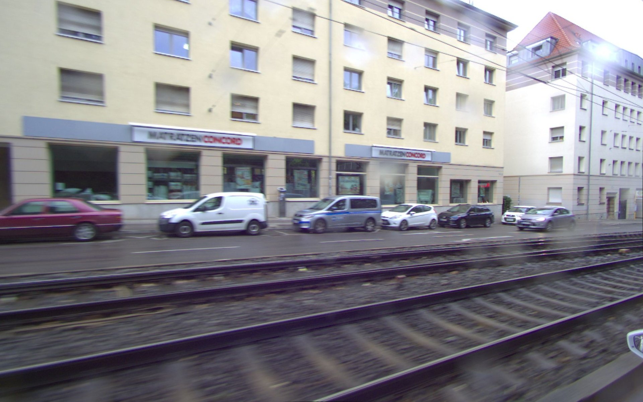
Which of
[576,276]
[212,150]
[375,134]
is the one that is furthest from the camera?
[375,134]

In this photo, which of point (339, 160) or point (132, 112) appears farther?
point (339, 160)

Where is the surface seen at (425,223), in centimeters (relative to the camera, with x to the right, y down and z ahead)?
(619, 117, 2006)

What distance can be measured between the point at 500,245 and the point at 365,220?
715cm

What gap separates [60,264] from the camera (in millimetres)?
10699

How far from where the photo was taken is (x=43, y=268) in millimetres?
10442

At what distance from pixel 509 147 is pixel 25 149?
135ft

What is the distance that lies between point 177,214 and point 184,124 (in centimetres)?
616

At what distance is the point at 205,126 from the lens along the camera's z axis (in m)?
17.3

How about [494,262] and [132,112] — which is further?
[132,112]

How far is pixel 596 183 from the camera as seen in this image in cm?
3529

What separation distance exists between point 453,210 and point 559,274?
14610 mm

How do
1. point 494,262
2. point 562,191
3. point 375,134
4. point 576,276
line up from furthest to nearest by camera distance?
point 562,191, point 375,134, point 494,262, point 576,276

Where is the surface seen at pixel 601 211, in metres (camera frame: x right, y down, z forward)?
(30.40, 0.86, 36.16)

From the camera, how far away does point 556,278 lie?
6579 mm

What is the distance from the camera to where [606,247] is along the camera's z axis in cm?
1093

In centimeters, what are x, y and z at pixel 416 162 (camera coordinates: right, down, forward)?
(739, -313, 2624)

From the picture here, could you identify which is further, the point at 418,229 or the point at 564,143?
the point at 564,143

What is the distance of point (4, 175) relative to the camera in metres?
16.4

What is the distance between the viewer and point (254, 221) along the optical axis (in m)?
14.1

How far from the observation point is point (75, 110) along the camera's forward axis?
1480 centimetres

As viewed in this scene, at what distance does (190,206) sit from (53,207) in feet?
13.7

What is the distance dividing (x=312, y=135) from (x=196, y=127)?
23.1 feet
